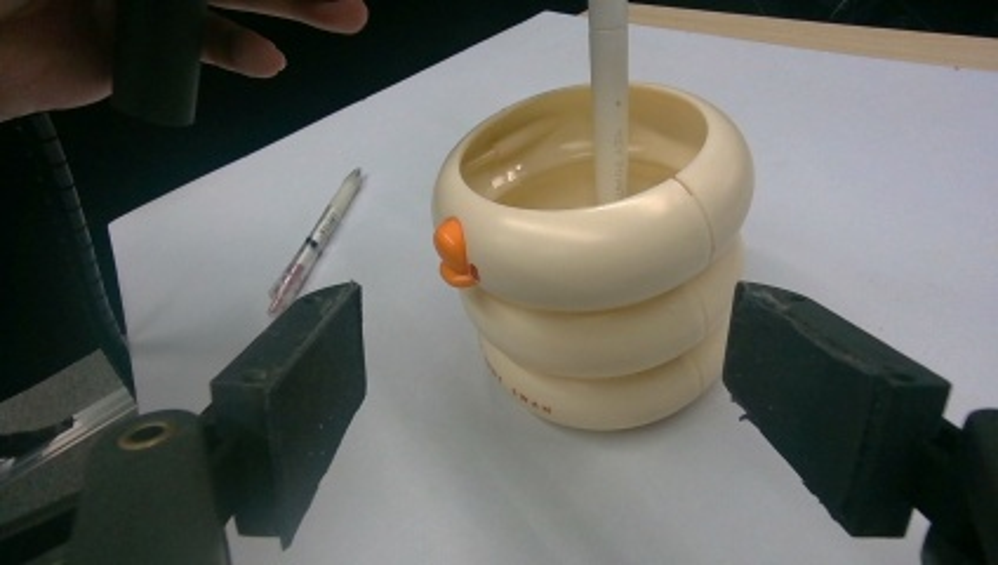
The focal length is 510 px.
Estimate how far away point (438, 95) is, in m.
0.47
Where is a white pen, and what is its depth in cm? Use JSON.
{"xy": [285, 288], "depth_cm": 29.6}
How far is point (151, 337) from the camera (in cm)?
30.1
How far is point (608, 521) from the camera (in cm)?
16.9
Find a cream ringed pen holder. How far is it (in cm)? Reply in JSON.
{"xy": [594, 283], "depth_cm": 13.4}
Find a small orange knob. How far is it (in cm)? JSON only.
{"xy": [460, 271], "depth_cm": 15.2}
